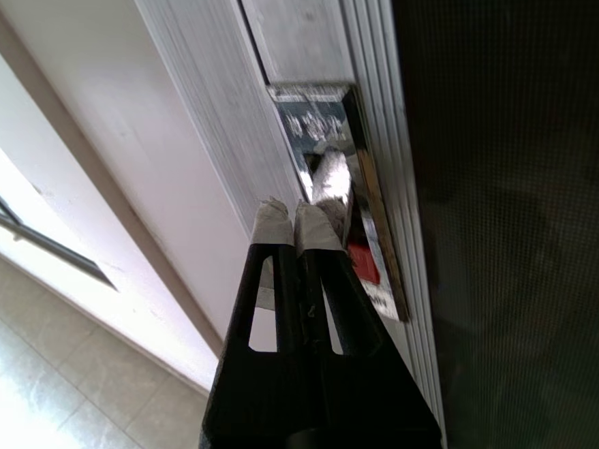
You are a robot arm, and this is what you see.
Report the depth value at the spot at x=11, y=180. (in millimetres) 1432
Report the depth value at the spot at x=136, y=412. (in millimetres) 1726
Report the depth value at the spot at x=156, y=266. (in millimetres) 932
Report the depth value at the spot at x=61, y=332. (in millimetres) 2168
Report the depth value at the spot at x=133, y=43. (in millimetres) 466
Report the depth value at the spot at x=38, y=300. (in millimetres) 2405
